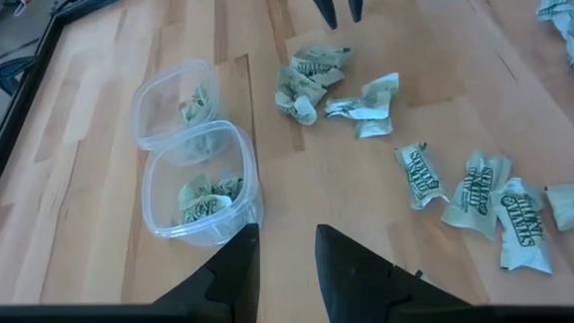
the packet @ (469, 214) left or right of hand = right
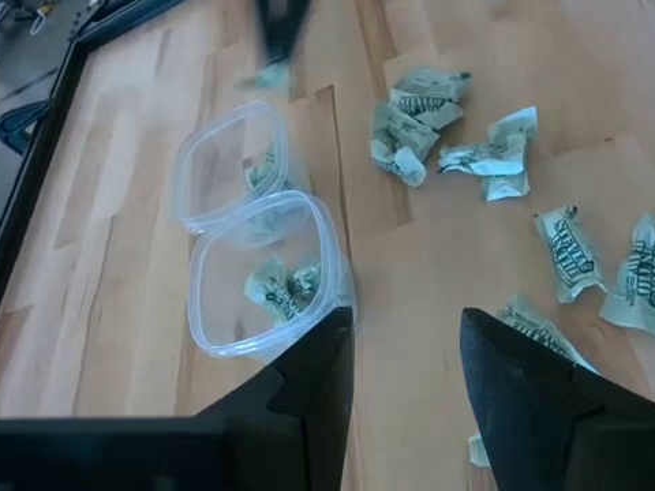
the packet @ (639, 307) left or right of hand = right
